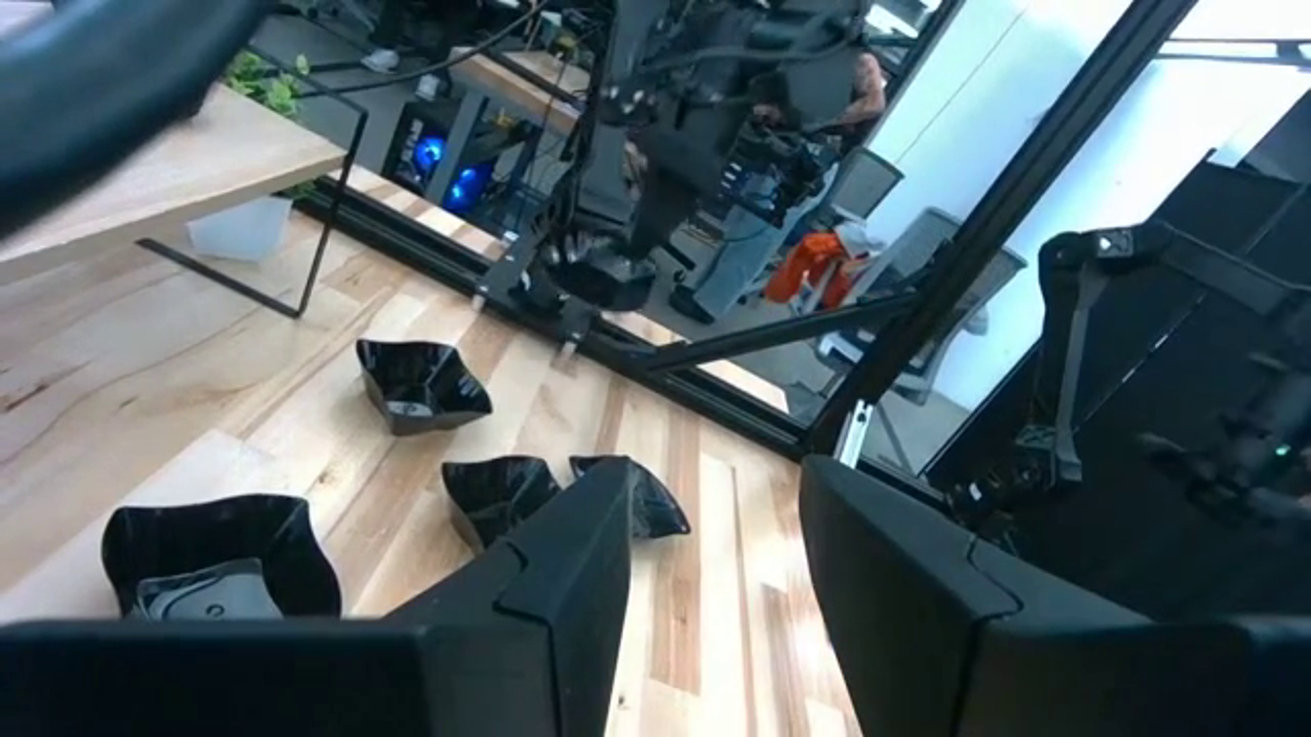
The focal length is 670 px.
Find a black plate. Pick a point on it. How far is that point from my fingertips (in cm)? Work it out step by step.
Where the fingertips would meet: at (721, 491), depth ~ 11.0 cm
Black plate: at (431, 398), depth ~ 52.7 cm
Forward = object depth - fingertip depth = 52.7 - 11.0 = 41.7 cm
Right of the fingertips ~ -19.1 cm
Down from the fingertips ~ -0.1 cm
Distance = sqrt(forward**2 + right**2 + down**2) = sqrt(41.7**2 + (-19.1)**2 + (-0.1)**2) = 45.9 cm
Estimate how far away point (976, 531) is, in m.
0.815
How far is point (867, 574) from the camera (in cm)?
8.0
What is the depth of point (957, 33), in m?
3.419
